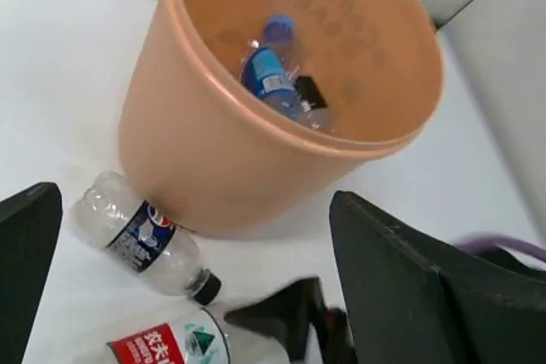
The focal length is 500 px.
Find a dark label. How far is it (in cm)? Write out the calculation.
Location: (144, 237)
Edge pixels: (123, 262), (161, 216)
Apparent size = √((161 − 123)² + (262 − 216)²) = 60 px
Physical size ≈ 5.4 cm
Distance = focal length × physical size / apparent size = 500 × 5.4 / 60 = 45.0 cm
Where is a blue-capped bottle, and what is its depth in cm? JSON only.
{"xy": [265, 76], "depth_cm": 41.5}
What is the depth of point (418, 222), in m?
0.641
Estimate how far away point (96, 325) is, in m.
0.439
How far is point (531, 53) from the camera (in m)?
0.765
